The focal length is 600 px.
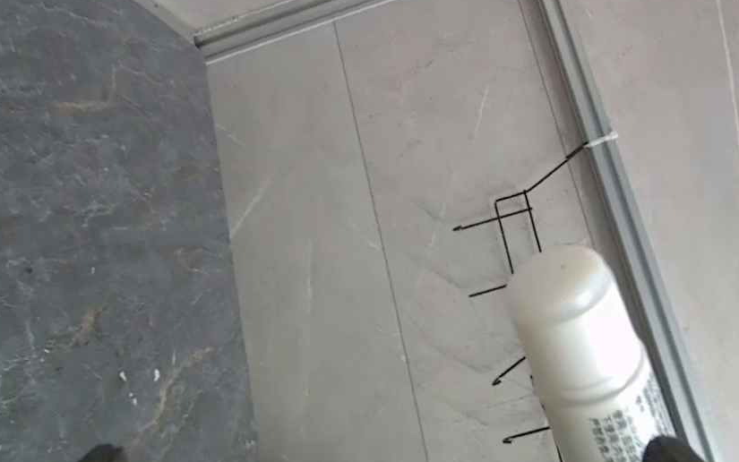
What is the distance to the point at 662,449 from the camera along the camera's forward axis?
0.10 meters

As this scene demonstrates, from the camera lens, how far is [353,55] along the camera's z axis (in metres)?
0.82

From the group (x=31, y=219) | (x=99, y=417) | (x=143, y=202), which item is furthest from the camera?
(x=143, y=202)

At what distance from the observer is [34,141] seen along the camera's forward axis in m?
0.47

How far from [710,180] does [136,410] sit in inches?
25.30

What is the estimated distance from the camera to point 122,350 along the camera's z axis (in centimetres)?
53.1

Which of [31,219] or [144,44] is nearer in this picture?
[31,219]

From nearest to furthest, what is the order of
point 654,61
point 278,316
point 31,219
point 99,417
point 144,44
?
point 31,219 < point 99,417 < point 144,44 < point 654,61 < point 278,316

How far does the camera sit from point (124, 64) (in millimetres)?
613

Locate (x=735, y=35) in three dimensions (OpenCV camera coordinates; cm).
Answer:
(44.7, -22.4, 69.1)

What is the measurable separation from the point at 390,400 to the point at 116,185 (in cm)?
39.9

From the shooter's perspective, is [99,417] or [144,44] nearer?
[99,417]

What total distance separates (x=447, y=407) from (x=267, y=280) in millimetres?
275

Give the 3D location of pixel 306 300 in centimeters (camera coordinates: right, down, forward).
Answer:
(-8.0, 7.7, 80.2)

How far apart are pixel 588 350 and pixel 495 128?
2.169 feet

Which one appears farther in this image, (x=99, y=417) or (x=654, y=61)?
(x=654, y=61)

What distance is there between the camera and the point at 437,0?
791 millimetres

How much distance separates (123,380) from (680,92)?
2.186ft

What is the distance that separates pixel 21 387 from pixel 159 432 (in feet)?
0.52

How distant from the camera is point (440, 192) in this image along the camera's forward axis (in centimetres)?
76.9

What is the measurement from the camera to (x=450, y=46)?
0.78 metres

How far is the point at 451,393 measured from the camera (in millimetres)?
743

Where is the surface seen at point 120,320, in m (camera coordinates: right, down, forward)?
(-0.213, 0.066, 0.538)
